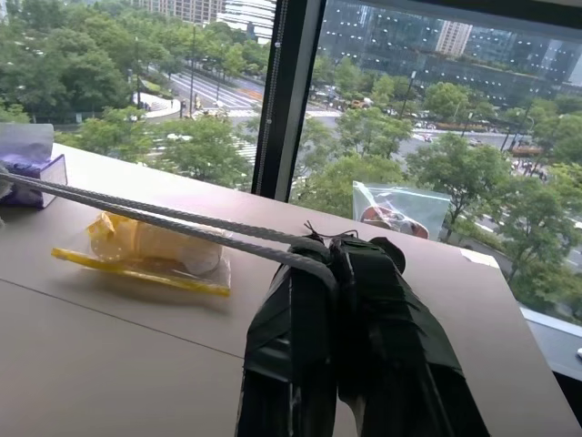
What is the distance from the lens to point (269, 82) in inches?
32.63

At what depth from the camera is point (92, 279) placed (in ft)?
1.470

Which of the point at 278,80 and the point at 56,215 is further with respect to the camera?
the point at 278,80

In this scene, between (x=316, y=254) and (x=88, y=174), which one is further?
(x=88, y=174)

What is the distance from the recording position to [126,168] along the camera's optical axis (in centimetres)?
77.1

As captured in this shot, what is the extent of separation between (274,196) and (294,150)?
12.6cm

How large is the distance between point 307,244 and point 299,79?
841 mm

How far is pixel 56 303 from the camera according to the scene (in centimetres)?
40.9

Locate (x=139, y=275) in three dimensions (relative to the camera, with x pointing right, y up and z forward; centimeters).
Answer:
(-17.9, -7.0, 44.6)

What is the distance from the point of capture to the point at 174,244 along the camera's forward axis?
0.472m

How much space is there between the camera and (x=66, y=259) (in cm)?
44.9

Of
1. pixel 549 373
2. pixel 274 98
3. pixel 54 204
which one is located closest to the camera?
pixel 549 373

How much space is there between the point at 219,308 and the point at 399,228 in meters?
0.603

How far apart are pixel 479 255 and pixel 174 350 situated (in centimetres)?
59.9

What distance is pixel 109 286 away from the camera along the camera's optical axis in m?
0.444

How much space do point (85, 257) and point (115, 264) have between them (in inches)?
1.52

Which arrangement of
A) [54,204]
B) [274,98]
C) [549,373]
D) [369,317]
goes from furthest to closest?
[274,98]
[54,204]
[549,373]
[369,317]

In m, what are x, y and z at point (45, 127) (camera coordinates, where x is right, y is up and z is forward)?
(-0.394, 0.151, 0.594)

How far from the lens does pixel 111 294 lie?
43.3 cm

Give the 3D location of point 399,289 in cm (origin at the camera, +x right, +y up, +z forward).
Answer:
(2.2, -1.4, 6.9)

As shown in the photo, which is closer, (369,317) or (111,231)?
(369,317)

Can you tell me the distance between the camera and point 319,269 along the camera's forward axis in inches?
2.88
